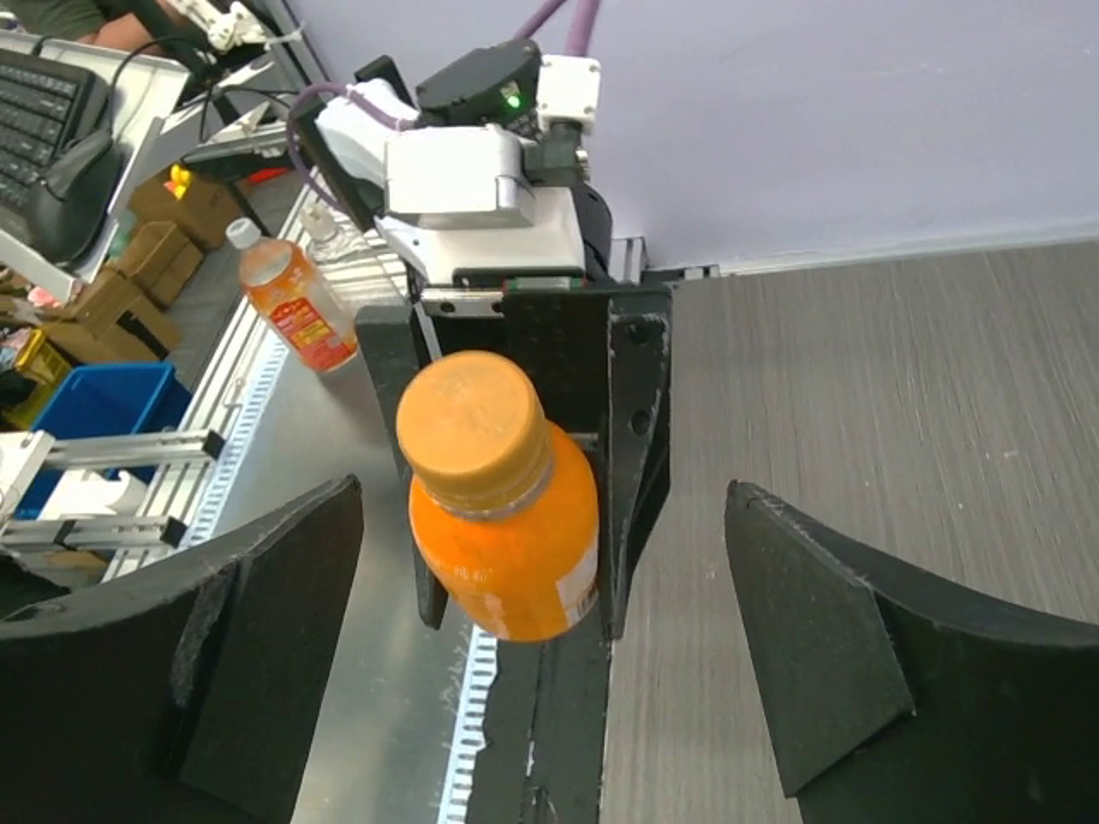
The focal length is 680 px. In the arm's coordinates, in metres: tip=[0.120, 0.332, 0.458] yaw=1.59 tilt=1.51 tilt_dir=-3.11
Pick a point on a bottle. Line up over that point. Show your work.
Bottle: pixel (502, 493)
Going straight down, the gripper lands at: (688, 780)
Gap right in the image ≈ -0.017 m
Gap up in the image ≈ 0.015 m
Image right, in the arm's axes = (cos(yaw), sin(yaw)) = (cos(1.59), sin(1.59)) = (-0.019, 1.000)
Image up, in the arm's axes = (-sin(yaw), cos(yaw)) = (-1.000, -0.019)
Move = gap right × image right + gap up × image up = -0.017 × (-0.019, 1.000) + 0.015 × (-1.000, -0.019) = (-0.015, -0.017) m
Goal = tip + move = (0.120, 0.332) + (-0.015, -0.017) = (0.105, 0.315) m
Length of the move = √((-0.015)² + (-0.017)²) = 0.023 m
Lined up to begin with (within 0.02 m)? 0.023 ≥ 0.02, so no
